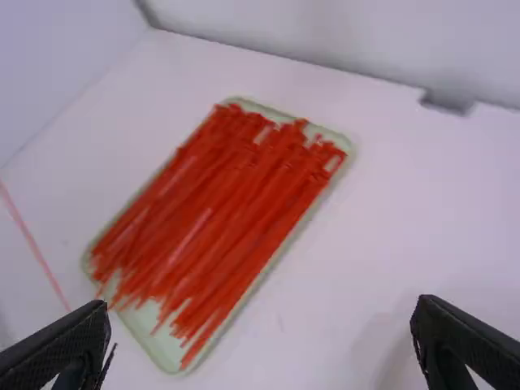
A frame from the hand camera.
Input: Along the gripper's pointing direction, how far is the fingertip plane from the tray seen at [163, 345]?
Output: ~0.194 m
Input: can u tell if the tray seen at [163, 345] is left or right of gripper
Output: Left
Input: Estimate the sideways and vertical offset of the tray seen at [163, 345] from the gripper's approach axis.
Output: Left 0.118 m / down 0.251 m
